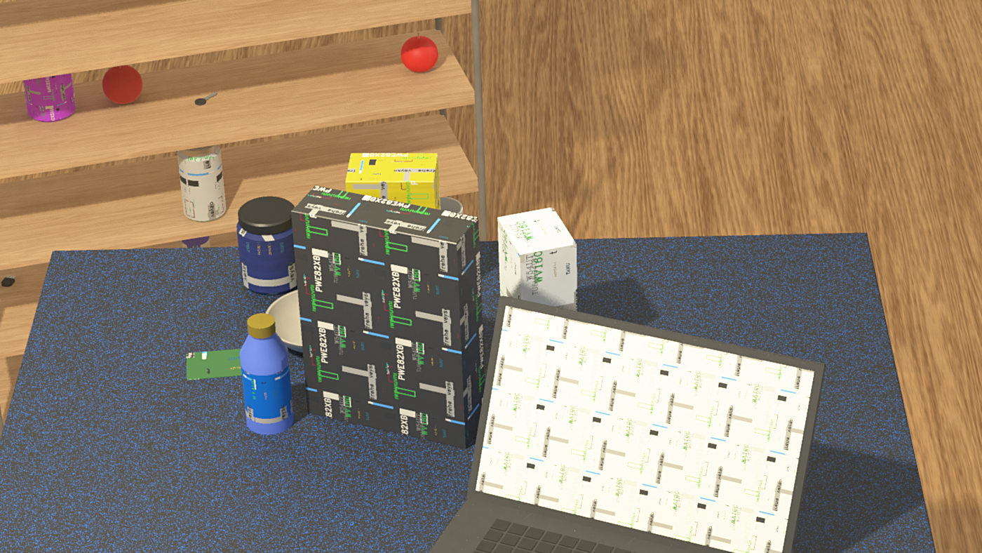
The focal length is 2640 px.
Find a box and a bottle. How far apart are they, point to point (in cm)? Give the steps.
Box: pixel (391, 314), depth: about 280.9 cm
Bottle: pixel (266, 377), depth: about 285.9 cm
Offset in the image plane: about 15.4 cm
Depth offset = 285.9 - 280.9 = 5.0 cm
Total distance = sqrt(offset in the image plane^2 + depth offset^2) = sqrt(15.4^2 + 5.0^2) = 16.2 cm
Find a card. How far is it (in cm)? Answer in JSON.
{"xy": [213, 364], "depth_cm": 301.7}
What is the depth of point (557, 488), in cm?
273.5
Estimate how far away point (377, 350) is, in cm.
284.3
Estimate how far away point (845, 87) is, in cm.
534.3
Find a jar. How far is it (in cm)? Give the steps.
Location: (266, 245)
Opposite edges: (264, 196), (268, 294)
Span in pixels = sqrt((268 - 264)^2 + (294 - 196)^2) = 98 px
Actual span: about 11.5 cm
Distance from the camera = focal length * actual span / span in pixels = 2640 * 11.5 / 98 = 309.8 cm
